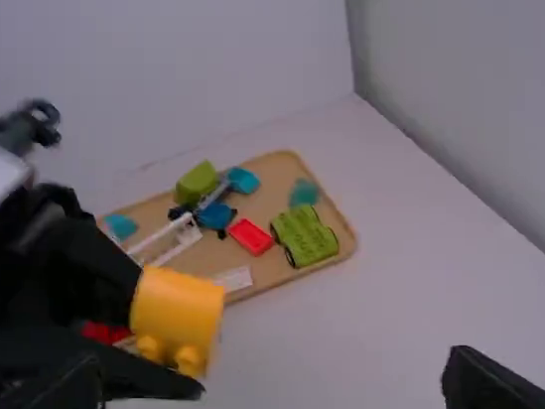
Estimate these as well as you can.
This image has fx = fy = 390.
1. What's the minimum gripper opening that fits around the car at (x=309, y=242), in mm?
56 mm
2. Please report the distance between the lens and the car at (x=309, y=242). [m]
0.47 m
